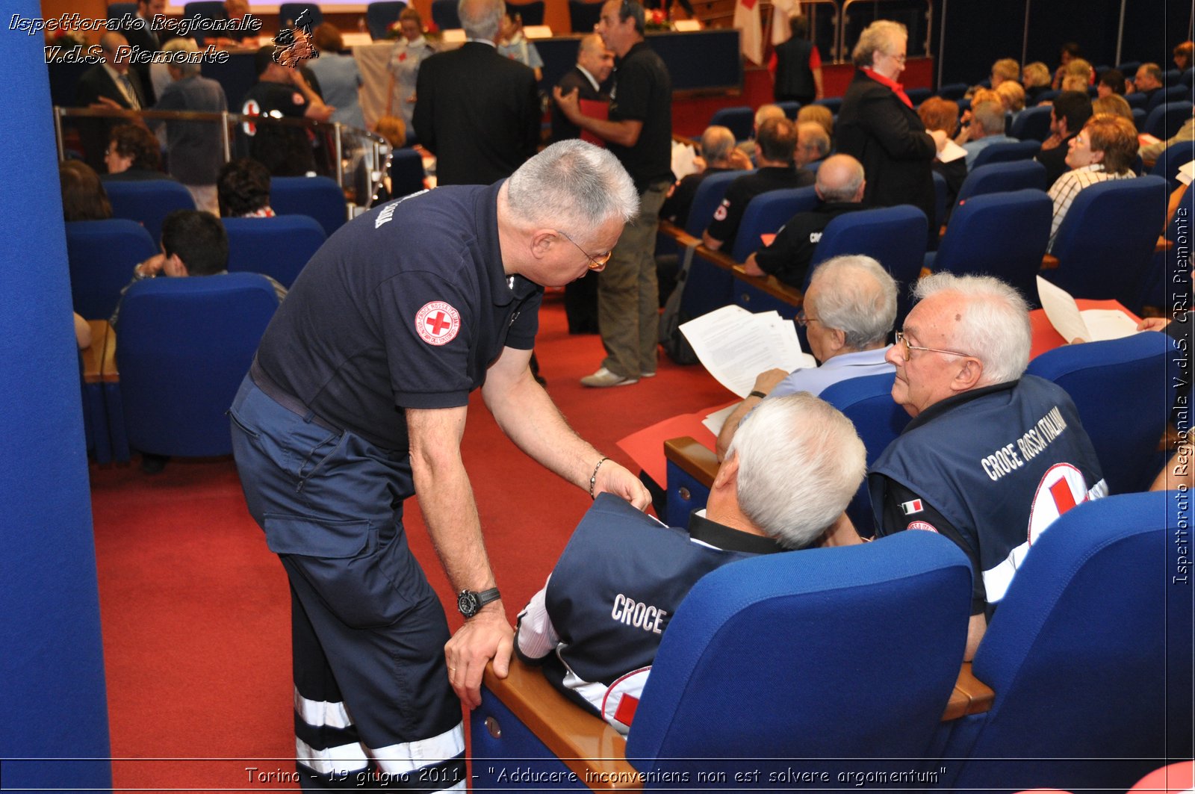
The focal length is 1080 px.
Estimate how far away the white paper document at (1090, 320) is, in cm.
294.3
